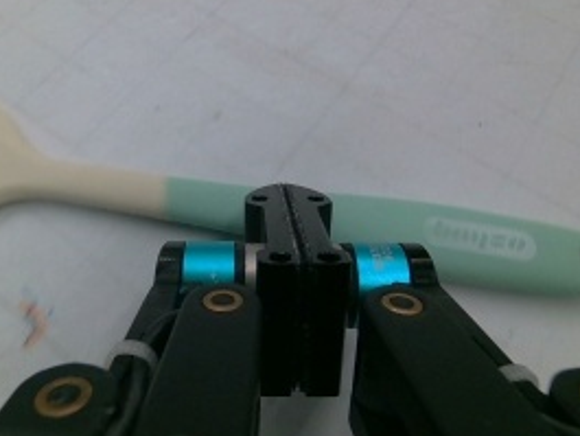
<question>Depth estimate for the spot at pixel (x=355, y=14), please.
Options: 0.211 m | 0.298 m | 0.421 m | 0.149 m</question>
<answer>0.149 m</answer>
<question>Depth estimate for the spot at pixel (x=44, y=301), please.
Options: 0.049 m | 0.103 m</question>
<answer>0.103 m</answer>
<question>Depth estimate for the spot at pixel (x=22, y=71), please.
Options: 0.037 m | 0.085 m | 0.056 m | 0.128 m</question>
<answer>0.128 m</answer>
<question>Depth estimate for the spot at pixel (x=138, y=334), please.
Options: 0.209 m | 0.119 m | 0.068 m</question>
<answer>0.068 m</answer>
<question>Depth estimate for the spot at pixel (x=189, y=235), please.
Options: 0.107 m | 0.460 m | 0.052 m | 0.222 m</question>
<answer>0.107 m</answer>
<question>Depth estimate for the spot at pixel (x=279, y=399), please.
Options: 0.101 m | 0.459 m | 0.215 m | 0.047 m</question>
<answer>0.101 m</answer>
